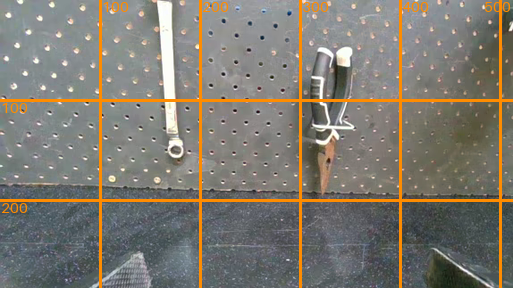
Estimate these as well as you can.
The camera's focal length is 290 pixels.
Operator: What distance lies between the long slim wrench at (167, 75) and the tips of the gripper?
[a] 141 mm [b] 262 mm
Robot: b
